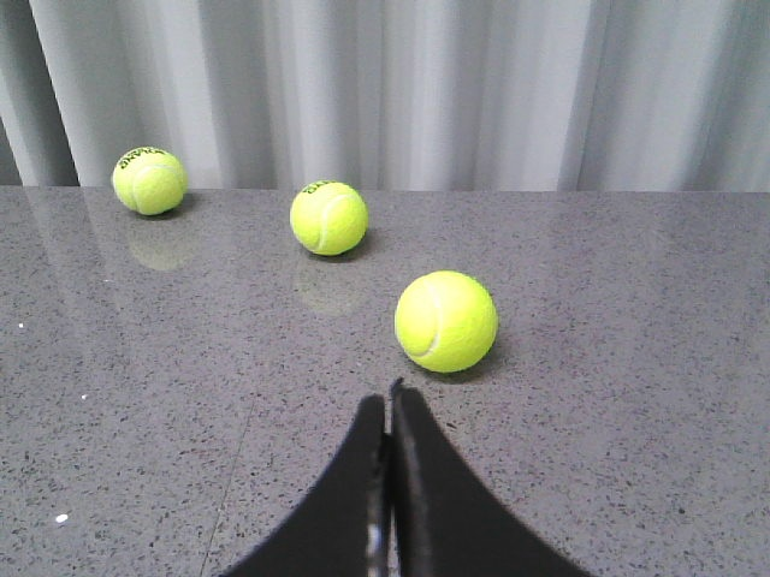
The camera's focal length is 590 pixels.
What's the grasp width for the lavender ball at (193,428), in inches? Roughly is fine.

I don't see the lavender ball anywhere in the frame.

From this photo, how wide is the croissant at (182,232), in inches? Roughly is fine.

I can't tell, because I don't see any croissant.

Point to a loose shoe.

I can't spot any loose shoe.

